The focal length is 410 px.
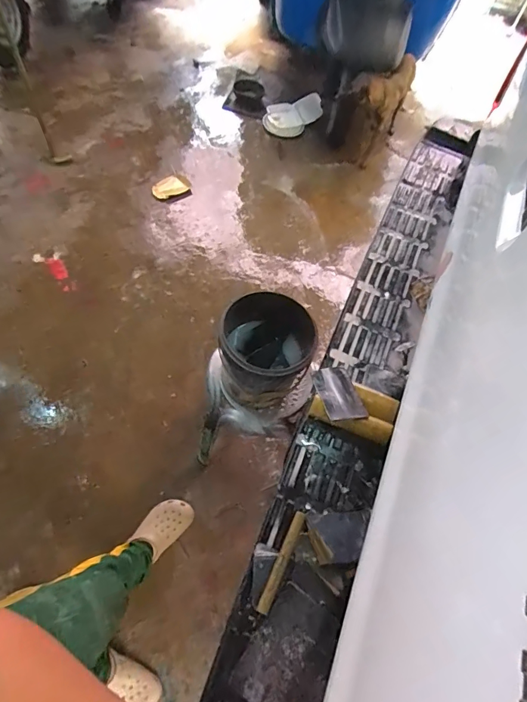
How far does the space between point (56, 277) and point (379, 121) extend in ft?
5.80

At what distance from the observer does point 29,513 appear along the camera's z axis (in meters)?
1.34

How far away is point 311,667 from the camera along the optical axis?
552 millimetres

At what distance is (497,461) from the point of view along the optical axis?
55.0 cm

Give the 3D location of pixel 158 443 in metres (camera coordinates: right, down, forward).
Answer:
(-0.385, 0.339, 1.516)

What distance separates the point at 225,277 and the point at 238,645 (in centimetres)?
161.7

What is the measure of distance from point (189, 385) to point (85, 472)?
1.590 feet

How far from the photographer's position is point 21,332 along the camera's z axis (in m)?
1.76

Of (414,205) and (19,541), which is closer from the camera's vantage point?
(414,205)

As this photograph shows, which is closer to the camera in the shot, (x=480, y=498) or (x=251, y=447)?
(x=480, y=498)

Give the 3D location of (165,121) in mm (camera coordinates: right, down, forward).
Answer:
(-578, -1352, 2428)

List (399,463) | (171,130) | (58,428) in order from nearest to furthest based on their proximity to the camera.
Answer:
(399,463)
(58,428)
(171,130)

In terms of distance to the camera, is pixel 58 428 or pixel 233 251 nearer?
pixel 58 428

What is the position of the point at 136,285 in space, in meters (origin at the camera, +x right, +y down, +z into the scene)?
(-0.560, -0.287, 1.811)

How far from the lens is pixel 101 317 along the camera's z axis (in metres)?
1.76

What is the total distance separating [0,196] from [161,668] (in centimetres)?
206.3

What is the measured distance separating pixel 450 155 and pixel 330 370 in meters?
0.78

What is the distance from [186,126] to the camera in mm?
2458

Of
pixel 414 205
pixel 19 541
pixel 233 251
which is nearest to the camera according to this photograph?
pixel 414 205

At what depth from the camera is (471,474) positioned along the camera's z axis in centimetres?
56.0

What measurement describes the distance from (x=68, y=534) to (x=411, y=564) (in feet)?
3.90

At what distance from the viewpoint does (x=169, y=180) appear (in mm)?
2223

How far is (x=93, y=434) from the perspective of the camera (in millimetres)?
1514
